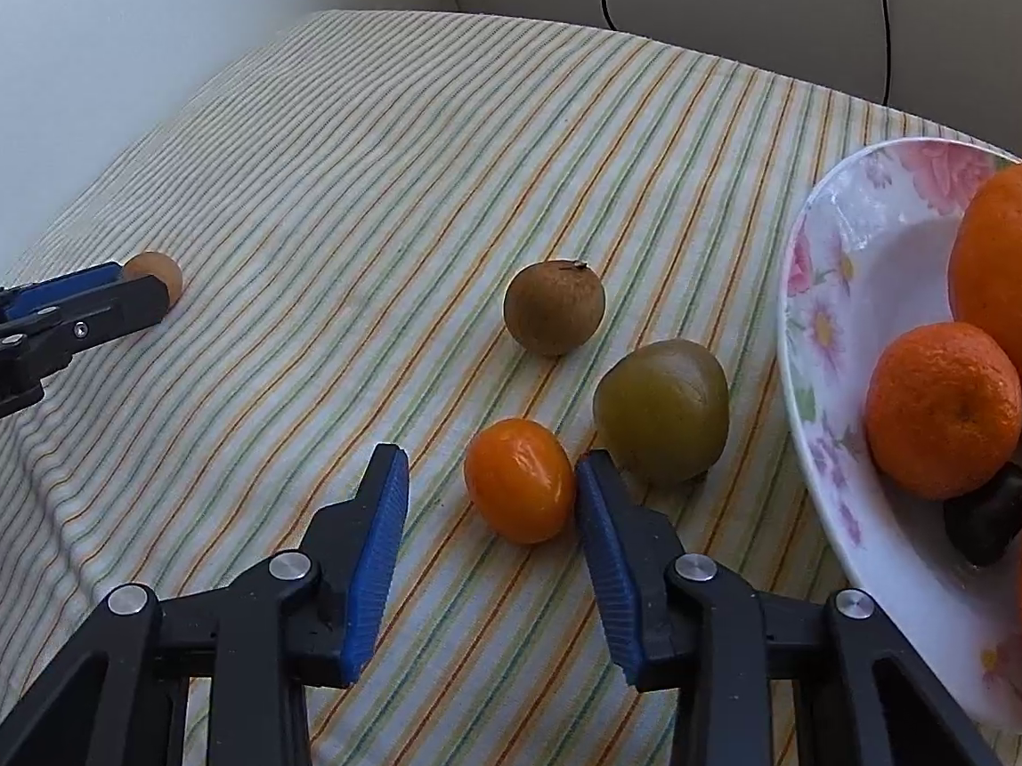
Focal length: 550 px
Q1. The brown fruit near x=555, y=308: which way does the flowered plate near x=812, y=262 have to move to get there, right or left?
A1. Left.

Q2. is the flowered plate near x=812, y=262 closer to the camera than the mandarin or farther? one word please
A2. Farther.

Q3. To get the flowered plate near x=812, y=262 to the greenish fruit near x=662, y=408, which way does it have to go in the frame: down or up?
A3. Down.

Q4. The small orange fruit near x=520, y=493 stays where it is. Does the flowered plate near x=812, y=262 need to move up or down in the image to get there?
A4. Down.

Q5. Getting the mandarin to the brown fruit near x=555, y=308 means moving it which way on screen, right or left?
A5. Left.

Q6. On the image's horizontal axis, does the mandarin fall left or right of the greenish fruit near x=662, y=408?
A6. Right.

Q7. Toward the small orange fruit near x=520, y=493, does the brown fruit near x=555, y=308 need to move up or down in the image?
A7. Down.

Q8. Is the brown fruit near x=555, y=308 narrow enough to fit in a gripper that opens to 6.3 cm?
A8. Yes.

